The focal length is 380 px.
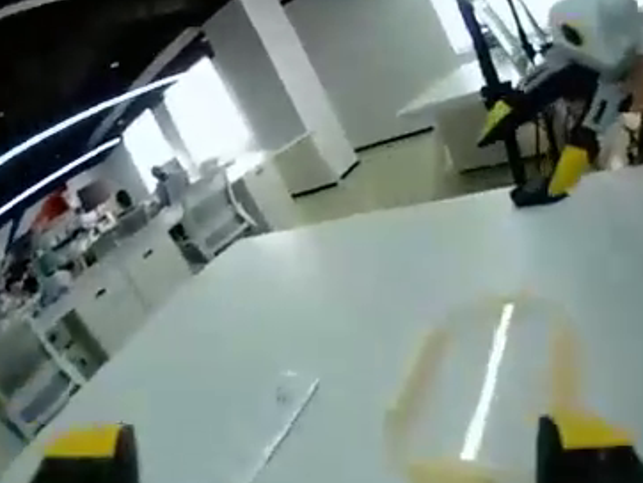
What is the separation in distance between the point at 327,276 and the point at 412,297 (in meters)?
0.20

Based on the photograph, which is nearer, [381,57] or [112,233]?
[112,233]

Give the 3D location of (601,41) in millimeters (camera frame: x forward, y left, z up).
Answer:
(204, -221, 163)

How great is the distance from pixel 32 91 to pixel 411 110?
3951 millimetres

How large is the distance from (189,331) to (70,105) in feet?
16.51

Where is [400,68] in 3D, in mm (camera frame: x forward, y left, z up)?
(4462, -1018, 2275)

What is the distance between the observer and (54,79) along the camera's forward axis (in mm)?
3118

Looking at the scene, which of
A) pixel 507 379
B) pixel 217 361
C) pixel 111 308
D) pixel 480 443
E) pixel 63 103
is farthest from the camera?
pixel 63 103

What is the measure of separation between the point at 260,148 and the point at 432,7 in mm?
2943

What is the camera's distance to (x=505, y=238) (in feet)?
1.61

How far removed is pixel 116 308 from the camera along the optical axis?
6.590 ft

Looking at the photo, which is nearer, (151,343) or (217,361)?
(217,361)

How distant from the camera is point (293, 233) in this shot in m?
0.94

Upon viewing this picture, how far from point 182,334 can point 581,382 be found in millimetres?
690

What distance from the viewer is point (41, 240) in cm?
419.4

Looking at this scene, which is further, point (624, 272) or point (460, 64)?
point (460, 64)

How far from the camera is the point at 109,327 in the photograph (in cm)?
195.0

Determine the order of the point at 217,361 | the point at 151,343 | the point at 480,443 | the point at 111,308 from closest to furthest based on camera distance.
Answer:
the point at 480,443 < the point at 217,361 < the point at 151,343 < the point at 111,308

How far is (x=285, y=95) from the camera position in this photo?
4304 millimetres

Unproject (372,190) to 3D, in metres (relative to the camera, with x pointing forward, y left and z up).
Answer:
(3.634, -0.494, 0.498)

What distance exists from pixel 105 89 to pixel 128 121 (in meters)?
1.56

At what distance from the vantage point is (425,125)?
479.9 cm

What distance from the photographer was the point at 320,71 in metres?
4.94
